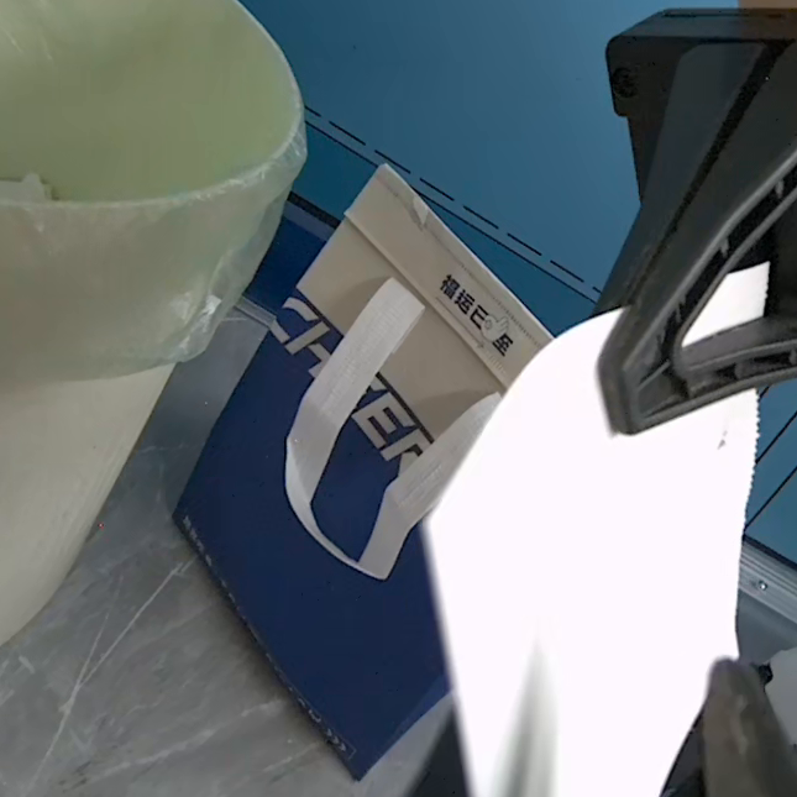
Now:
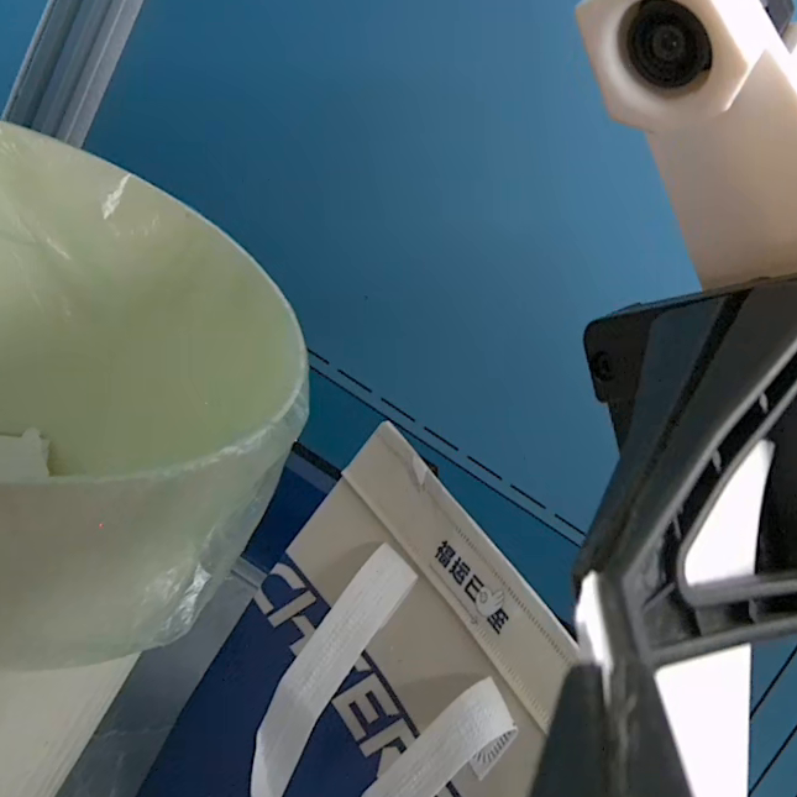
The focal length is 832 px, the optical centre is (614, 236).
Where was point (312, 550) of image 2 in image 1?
[320, 286]
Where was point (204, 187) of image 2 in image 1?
out of view
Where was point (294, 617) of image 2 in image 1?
[310, 345]
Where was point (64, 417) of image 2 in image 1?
[62, 161]
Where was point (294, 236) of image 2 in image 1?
out of view
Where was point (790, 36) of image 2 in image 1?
moved
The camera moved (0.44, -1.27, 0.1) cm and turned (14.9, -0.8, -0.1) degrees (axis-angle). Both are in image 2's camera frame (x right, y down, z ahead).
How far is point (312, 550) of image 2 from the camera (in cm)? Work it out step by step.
In image 1: (320, 286)
Lens distortion: small, but non-square pixels can throw off triangulation
Depth by eye ≈ 44.7 cm
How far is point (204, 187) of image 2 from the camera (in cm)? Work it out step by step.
In image 1: out of view, so can't triangulate
Depth by eye ≈ 71.7 cm
